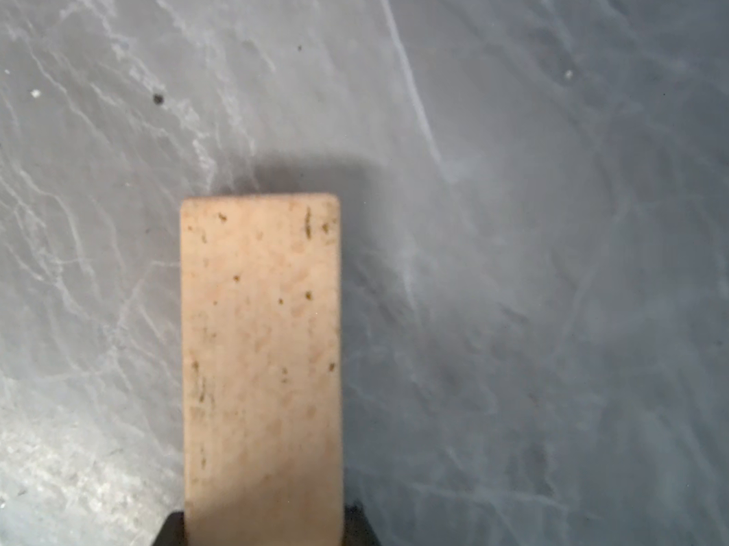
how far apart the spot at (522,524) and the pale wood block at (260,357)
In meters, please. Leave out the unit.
0.067
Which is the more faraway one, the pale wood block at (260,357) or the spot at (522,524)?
spot at (522,524)
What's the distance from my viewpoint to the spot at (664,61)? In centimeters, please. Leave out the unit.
11.0
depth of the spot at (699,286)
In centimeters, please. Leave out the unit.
11.1
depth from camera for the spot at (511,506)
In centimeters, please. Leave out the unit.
10.6
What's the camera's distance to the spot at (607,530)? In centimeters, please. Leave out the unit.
10.9
